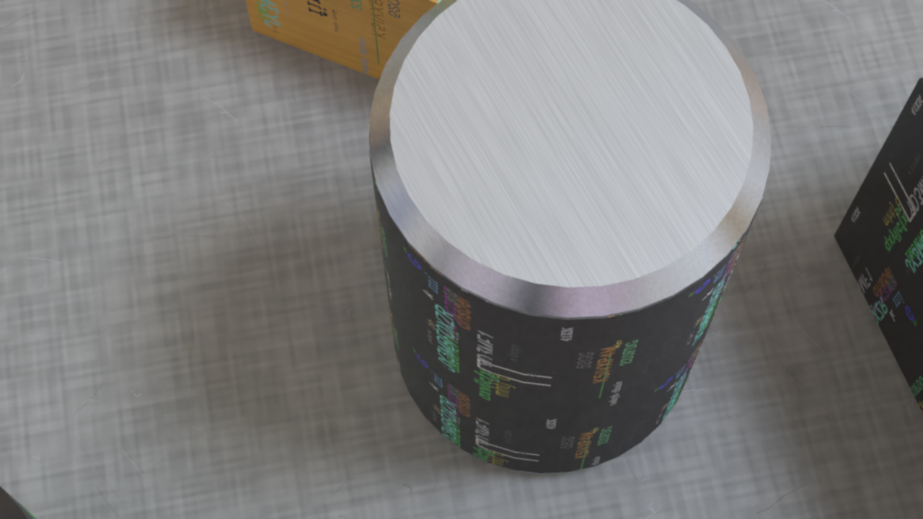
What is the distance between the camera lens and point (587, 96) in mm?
272

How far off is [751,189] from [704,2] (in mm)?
156

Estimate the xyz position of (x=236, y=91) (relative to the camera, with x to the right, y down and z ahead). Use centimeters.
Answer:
(-6.0, -4.5, 39.9)

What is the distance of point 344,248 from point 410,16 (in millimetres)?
62

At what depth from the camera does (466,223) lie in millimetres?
262

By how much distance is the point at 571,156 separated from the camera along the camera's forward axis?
0.27 metres

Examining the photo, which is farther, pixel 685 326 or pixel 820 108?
pixel 820 108

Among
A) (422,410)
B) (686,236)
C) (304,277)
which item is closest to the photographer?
(686,236)

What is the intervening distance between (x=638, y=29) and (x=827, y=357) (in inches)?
4.98

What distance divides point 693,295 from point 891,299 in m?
0.11

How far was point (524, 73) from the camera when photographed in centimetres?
27.4

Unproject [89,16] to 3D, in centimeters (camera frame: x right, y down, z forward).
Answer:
(-10.2, -6.7, 40.9)

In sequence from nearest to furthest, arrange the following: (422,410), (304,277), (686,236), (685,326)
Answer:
1. (686,236)
2. (685,326)
3. (422,410)
4. (304,277)

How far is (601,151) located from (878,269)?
12.1 centimetres

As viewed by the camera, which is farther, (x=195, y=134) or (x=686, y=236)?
(x=195, y=134)

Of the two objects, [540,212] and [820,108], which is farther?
[820,108]

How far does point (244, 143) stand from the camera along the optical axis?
393 mm

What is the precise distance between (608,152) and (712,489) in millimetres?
120

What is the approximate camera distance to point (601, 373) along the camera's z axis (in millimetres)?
288

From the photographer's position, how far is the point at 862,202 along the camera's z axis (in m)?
0.36

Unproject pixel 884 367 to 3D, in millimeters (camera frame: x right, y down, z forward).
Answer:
(104, 27, 367)

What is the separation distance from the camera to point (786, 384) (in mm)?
366

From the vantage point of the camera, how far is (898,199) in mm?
337
